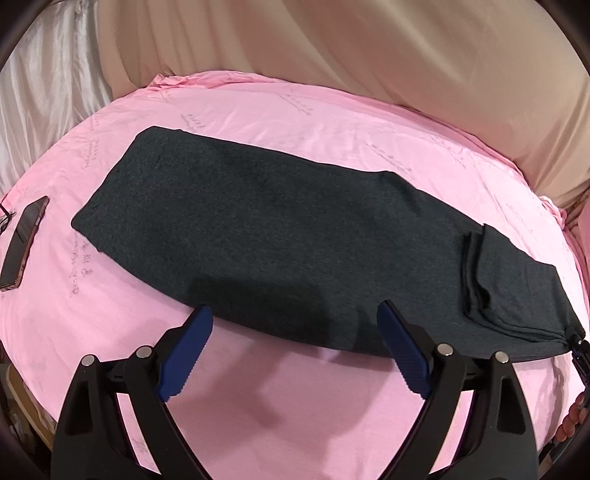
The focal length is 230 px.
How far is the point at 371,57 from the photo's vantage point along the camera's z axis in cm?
35.6

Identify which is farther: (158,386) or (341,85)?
(341,85)

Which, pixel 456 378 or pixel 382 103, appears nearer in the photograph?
pixel 456 378

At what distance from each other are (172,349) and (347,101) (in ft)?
1.853

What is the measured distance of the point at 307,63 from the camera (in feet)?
1.398

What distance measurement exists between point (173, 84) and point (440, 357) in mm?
781

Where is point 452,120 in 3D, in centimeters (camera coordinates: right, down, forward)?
(42.4, -33.0, 42.5)

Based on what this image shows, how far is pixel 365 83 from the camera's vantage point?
1.430 ft

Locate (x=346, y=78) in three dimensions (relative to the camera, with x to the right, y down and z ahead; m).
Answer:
(0.133, -0.408, 0.438)

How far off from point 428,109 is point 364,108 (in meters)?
0.186

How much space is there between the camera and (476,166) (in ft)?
1.211

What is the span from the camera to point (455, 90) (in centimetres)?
33.6

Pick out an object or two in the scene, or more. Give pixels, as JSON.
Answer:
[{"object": "pink sheet", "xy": [295, 388]}, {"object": "phone", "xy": [24, 242]}]

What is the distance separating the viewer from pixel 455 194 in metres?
0.286

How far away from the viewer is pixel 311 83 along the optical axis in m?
0.475

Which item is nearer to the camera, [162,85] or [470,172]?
[470,172]

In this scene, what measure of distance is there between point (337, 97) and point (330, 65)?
8.9cm

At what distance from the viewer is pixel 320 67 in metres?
0.429
